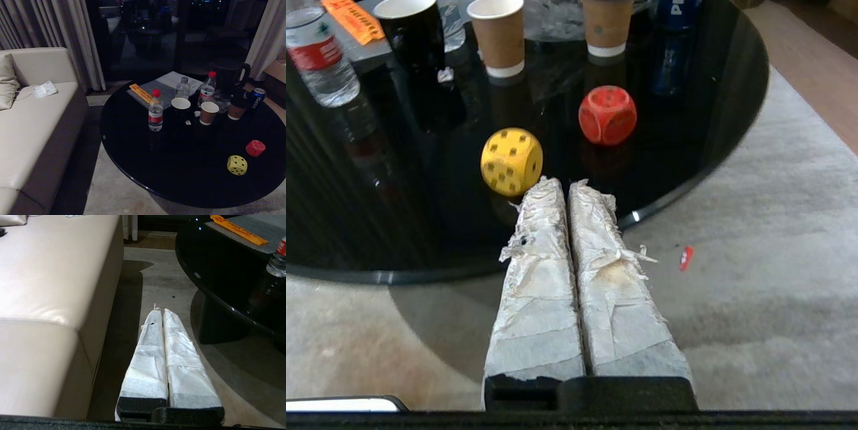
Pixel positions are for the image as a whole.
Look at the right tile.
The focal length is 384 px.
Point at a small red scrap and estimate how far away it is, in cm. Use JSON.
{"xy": [685, 258], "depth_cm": 83.8}
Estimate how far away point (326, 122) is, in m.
0.554
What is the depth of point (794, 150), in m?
1.017
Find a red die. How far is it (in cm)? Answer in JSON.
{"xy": [607, 115], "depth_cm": 41.9}
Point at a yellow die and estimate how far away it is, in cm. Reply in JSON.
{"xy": [512, 161], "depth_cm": 37.8}
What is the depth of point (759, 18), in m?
1.485
